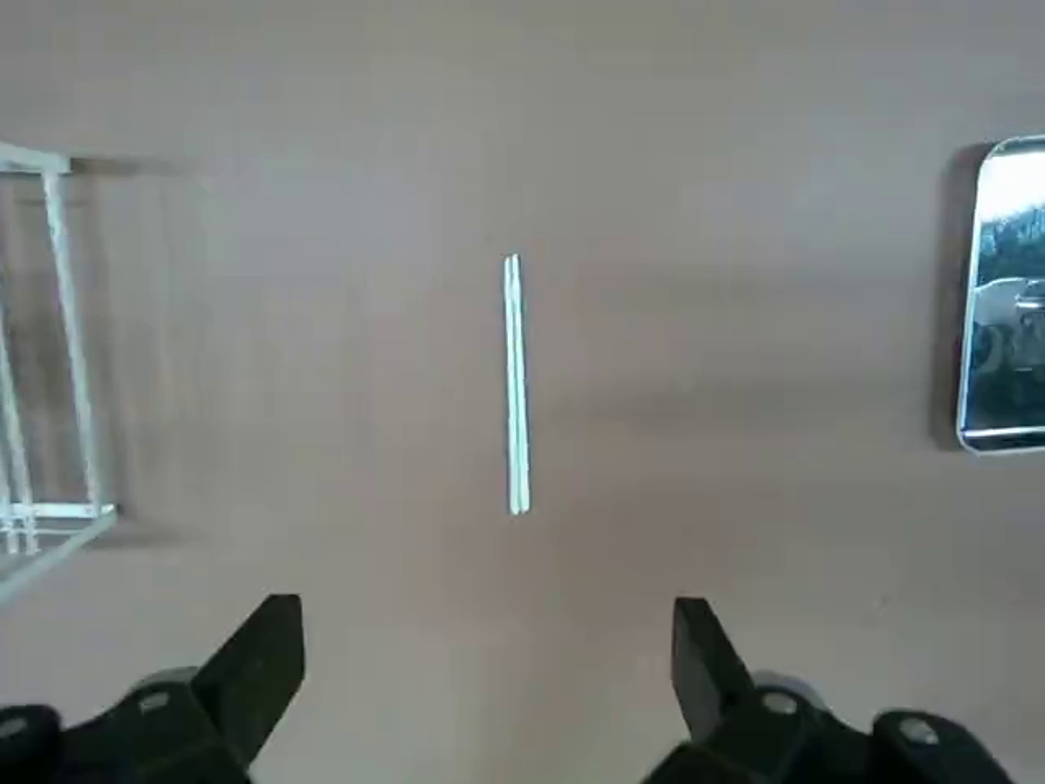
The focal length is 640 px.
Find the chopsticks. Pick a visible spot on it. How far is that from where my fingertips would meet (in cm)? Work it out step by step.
Where the fingertips would meet: at (491, 606), depth ~ 15.6 cm
Chopsticks: at (515, 384), depth ~ 55.4 cm
Ahead = object depth - fingertip depth = 55.4 - 15.6 = 39.8 cm
Right of the fingertips ~ -0.1 cm
Down from the fingertips ~ -6.5 cm
Total distance = sqrt(ahead**2 + right**2 + down**2) = sqrt(39.8**2 + (-0.1)**2 + (-6.5)**2) = 40.3 cm
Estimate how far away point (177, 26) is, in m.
0.49
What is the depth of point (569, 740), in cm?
63.7
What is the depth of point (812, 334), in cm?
54.9
